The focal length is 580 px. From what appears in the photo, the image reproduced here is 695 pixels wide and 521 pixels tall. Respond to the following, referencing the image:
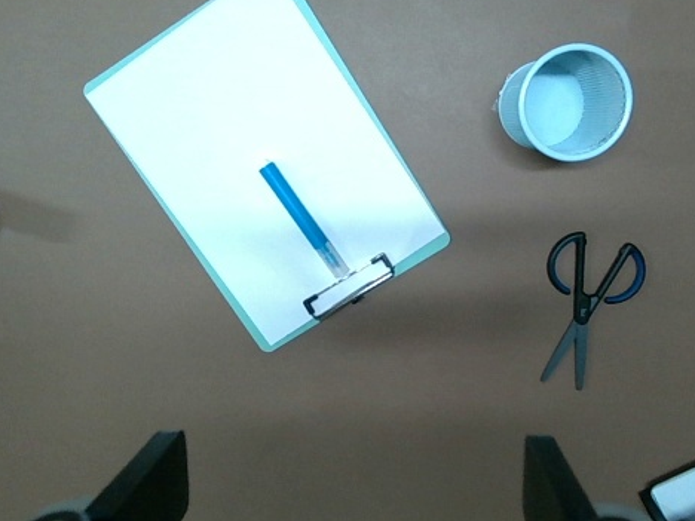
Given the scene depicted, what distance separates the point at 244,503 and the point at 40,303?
0.973 ft

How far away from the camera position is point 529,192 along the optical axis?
542mm

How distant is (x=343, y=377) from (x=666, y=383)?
1.098ft

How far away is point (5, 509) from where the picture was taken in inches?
25.98

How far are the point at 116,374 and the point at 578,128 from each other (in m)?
0.520

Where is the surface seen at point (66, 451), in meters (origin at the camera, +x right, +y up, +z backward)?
(-0.296, -0.202, -0.640)

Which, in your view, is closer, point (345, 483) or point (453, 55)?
point (453, 55)

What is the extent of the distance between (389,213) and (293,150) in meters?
0.109

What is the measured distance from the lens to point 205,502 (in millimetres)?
641

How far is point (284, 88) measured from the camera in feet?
1.767

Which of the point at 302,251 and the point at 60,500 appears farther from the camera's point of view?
the point at 60,500

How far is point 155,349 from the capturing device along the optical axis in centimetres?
60.6

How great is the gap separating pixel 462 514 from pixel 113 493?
0.575 m

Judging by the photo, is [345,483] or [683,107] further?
[345,483]

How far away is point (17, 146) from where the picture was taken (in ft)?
1.876

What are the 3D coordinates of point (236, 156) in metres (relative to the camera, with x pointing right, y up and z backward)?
(-0.104, 0.100, -0.556)

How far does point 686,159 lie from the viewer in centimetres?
52.3

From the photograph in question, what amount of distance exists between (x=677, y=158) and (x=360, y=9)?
0.334 metres

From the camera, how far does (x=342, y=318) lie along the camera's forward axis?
0.584 m

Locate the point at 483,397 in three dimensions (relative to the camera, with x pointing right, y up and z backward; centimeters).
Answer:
(14.2, -14.2, -59.1)

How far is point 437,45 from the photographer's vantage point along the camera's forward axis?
0.520m
